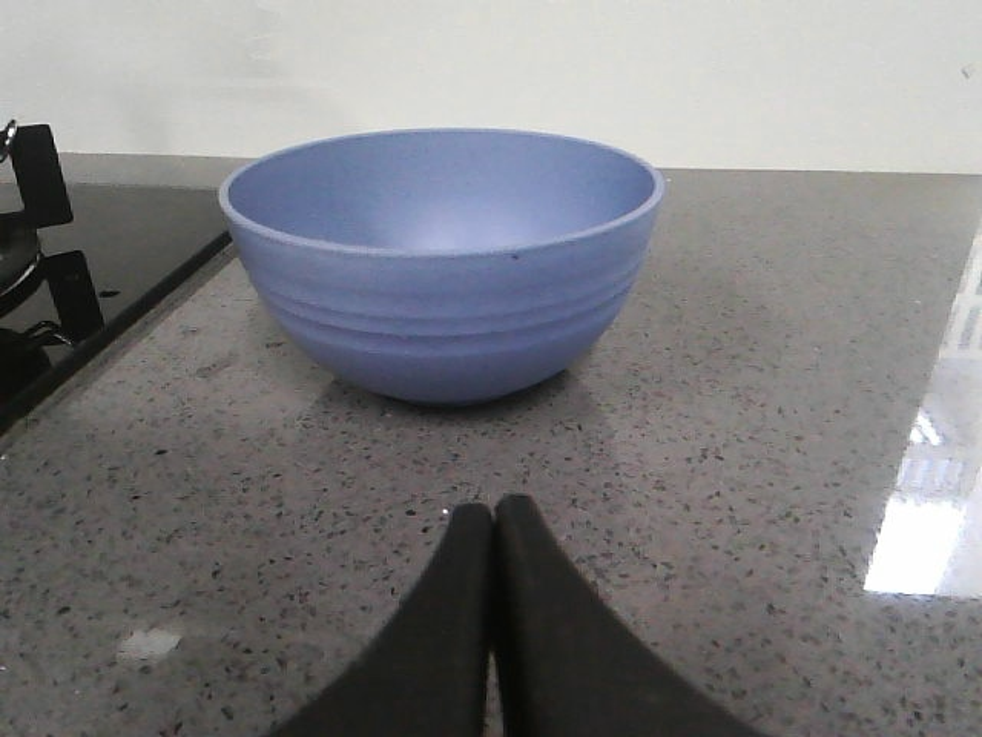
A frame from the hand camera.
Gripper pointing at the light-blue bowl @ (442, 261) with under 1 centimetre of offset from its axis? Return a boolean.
false

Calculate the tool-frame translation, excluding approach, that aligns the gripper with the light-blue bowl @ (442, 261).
Left: 13 millimetres, up: 24 millimetres.

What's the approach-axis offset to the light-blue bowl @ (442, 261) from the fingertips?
Approximately 94 millimetres.

